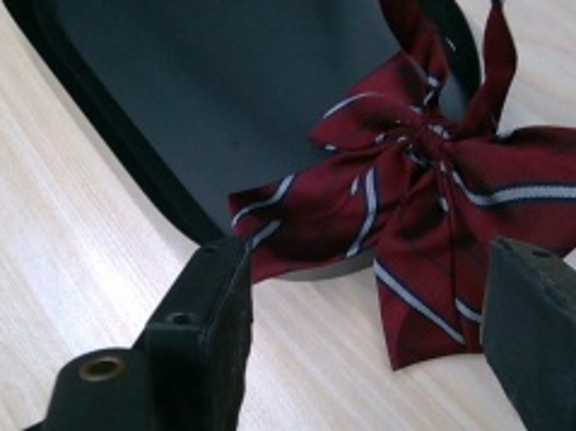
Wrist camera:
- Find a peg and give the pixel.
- There isn't a peg in this view.
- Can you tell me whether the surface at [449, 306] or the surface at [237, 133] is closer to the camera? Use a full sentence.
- In this photo, of the surface at [449, 306] and the surface at [237, 133], the one closer to the camera is the surface at [449, 306].
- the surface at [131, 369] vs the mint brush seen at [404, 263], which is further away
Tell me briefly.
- I don't see a mint brush.
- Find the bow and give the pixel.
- [432, 189]
